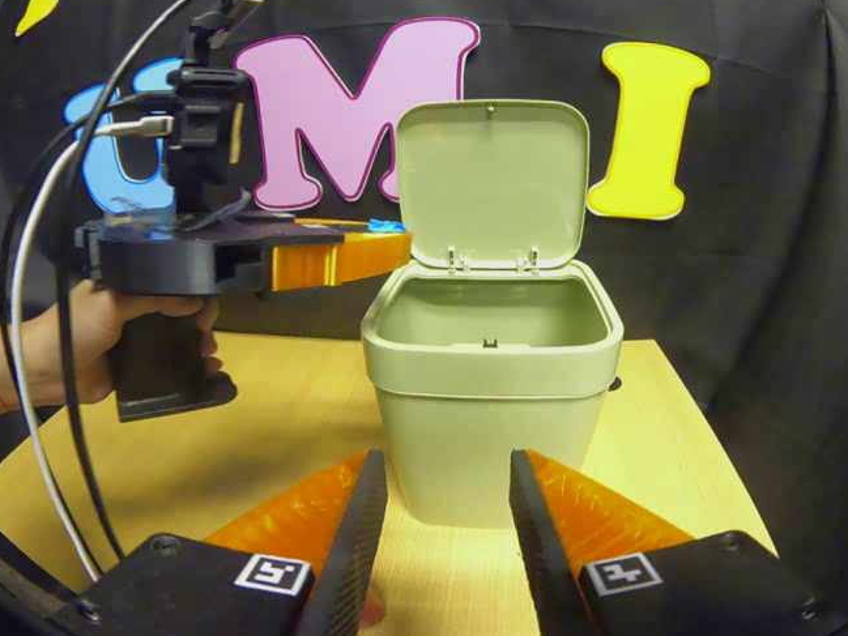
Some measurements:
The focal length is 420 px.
Prompt: Of the lid and the pale green plastic bin, which sits deeper in the scene?
[A] the lid [B] the pale green plastic bin
Response: B

Prompt: Would you say the lid is wider than 90 millimeters?
[A] Yes [B] No
Response: A

Prompt: Work out how far the pale green plastic bin located at x=490, y=327 is from the lid located at x=490, y=153.
[A] 235 millimeters [B] 113 millimeters
Response: A

